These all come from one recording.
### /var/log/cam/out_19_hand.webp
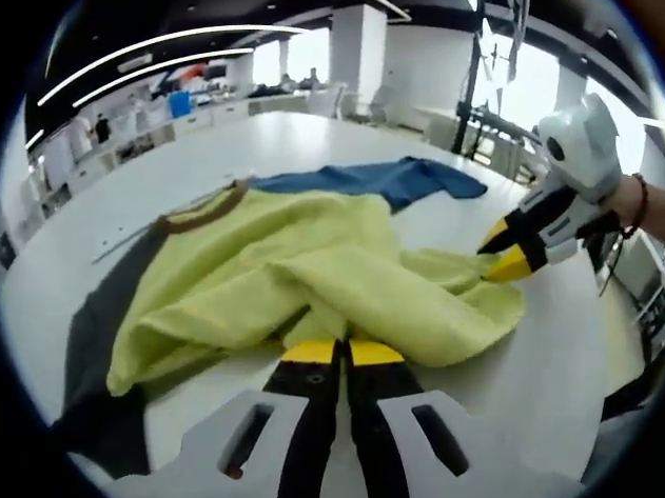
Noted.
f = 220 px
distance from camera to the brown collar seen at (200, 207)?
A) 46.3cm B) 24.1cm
B)
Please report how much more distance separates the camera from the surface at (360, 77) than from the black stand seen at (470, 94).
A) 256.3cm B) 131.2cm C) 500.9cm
A)
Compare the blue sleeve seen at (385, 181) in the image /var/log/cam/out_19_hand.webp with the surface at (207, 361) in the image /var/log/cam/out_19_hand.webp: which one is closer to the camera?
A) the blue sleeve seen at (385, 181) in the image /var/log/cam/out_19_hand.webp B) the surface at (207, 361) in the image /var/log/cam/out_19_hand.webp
B)
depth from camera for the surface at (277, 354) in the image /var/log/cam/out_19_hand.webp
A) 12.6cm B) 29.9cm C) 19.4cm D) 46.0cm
A)
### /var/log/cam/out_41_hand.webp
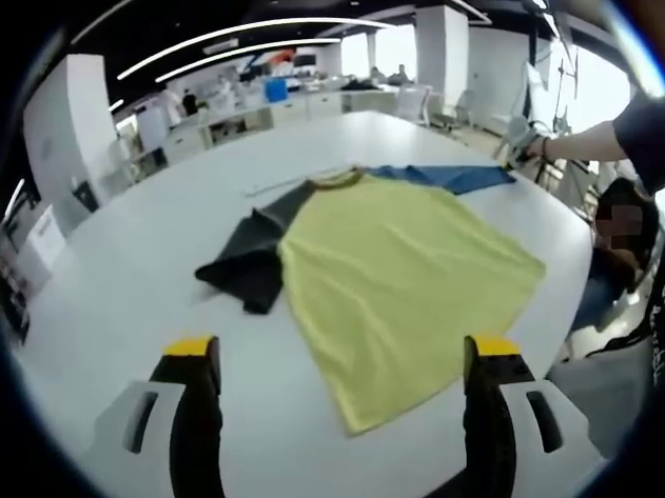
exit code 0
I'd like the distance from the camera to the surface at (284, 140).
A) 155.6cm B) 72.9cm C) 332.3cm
B)
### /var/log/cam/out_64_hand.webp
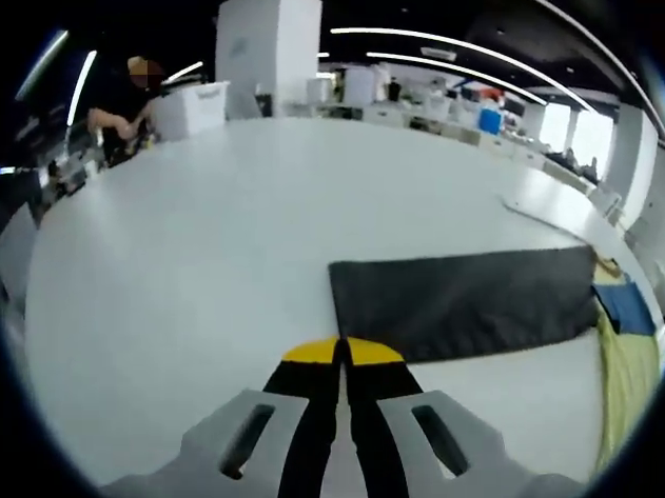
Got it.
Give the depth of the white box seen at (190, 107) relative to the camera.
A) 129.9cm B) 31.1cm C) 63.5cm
C)
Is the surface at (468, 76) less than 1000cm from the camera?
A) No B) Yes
B)
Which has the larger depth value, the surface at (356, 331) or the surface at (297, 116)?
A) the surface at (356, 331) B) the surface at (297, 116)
B)
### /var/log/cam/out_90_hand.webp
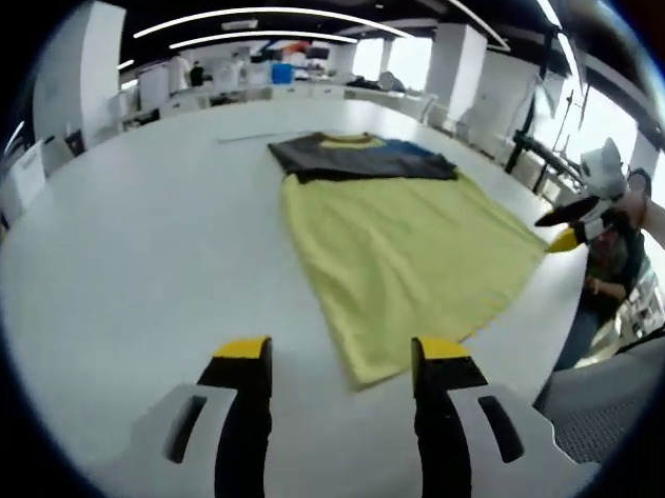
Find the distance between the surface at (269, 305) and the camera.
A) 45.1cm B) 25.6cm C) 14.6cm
C)
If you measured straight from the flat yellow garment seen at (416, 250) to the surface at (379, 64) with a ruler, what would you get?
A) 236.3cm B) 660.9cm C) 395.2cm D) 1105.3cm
B)
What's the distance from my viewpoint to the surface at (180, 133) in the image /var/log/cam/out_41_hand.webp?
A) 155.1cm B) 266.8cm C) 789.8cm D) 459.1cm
A)
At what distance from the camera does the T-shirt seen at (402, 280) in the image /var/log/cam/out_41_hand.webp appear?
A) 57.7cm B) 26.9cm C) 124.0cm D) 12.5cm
B)
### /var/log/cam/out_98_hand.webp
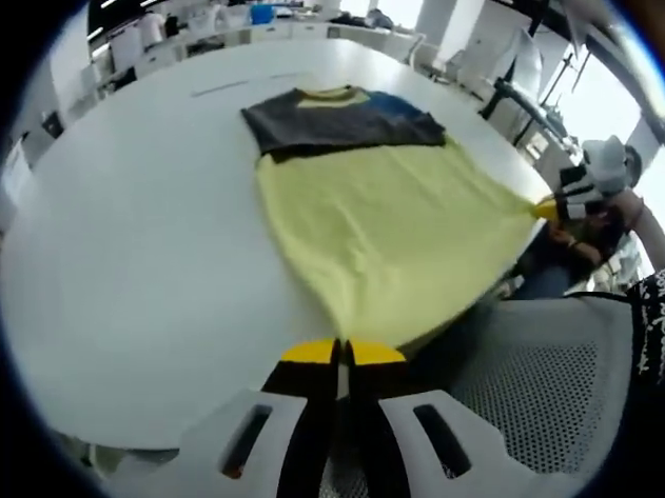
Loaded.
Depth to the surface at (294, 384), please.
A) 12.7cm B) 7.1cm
B)
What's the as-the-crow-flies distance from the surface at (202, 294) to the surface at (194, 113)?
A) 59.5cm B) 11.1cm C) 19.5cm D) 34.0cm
D)
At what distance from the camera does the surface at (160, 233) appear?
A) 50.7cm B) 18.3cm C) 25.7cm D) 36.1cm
B)
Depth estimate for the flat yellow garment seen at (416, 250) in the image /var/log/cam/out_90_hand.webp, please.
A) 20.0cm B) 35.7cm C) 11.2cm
A)
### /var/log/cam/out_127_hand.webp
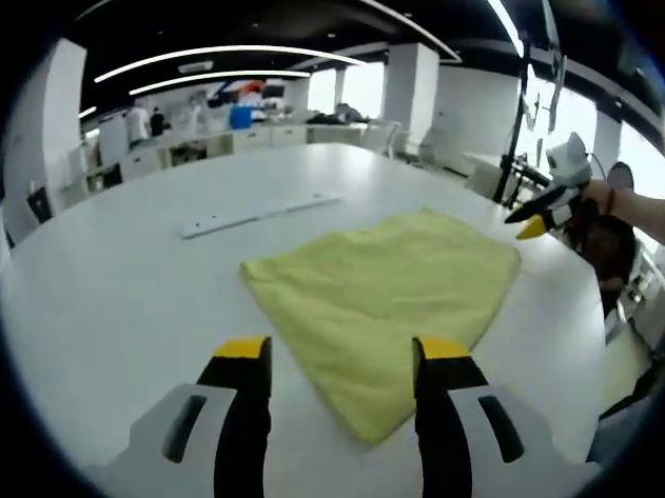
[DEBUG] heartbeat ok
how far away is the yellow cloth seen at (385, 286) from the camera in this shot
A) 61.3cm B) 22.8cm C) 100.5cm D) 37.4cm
B)
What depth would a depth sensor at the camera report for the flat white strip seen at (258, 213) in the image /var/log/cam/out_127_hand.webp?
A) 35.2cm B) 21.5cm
A)
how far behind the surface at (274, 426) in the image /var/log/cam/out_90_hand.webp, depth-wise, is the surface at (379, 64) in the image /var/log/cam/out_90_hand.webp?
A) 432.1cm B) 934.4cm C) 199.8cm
A)
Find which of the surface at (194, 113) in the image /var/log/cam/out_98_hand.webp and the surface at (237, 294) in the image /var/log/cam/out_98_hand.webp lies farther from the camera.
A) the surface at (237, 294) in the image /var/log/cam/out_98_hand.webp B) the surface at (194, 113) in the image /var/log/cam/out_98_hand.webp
B)
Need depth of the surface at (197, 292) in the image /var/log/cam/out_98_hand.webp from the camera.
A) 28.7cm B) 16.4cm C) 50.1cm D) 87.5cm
B)
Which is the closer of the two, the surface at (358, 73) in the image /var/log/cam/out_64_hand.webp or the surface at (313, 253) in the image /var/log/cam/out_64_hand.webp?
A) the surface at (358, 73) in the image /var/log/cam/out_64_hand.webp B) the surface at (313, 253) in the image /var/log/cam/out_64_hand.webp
B)
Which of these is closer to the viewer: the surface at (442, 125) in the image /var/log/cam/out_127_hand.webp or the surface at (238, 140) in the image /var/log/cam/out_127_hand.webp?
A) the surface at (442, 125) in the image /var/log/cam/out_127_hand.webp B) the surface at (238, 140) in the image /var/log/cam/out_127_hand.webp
B)
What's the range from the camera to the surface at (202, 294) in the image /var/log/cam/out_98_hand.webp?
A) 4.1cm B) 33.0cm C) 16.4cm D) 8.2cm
C)
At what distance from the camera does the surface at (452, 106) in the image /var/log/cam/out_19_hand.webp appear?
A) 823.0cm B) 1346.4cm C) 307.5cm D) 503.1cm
C)
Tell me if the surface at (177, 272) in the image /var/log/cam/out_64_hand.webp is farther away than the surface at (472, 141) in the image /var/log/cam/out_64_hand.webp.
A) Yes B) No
B)
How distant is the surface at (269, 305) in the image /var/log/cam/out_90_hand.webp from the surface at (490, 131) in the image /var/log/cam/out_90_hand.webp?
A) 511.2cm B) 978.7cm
A)
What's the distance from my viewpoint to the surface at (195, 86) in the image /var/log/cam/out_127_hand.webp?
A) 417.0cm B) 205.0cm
A)
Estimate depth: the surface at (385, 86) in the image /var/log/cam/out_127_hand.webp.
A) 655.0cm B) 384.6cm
B)
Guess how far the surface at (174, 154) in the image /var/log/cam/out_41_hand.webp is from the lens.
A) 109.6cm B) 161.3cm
B)
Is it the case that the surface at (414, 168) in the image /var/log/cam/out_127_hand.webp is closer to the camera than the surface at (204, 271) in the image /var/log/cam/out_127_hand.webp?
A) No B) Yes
A)
